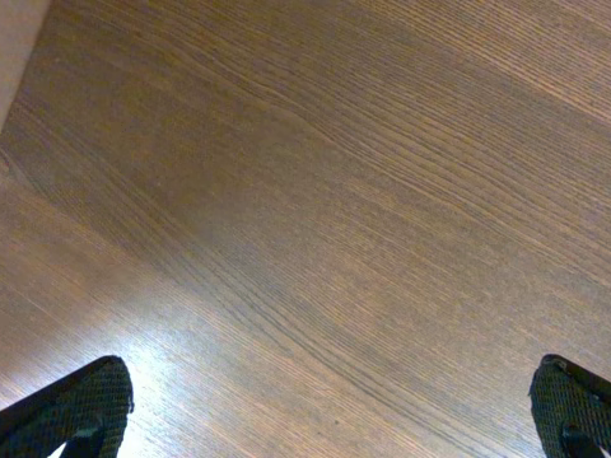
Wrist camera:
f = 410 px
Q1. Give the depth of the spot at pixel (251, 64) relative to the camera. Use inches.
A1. About 13.9 inches

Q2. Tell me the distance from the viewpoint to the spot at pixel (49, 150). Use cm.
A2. About 41.5 centimeters

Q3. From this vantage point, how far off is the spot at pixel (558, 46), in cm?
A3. About 28.8 centimeters

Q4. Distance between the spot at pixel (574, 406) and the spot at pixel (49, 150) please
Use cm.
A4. About 46.5 centimeters

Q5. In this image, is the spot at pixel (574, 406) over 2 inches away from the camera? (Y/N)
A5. Y

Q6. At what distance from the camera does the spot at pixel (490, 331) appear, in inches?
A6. About 12.1 inches

